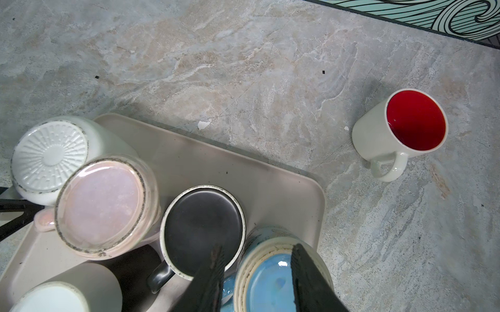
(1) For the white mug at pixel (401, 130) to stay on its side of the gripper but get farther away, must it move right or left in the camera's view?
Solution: Right
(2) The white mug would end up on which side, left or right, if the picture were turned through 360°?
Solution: Right
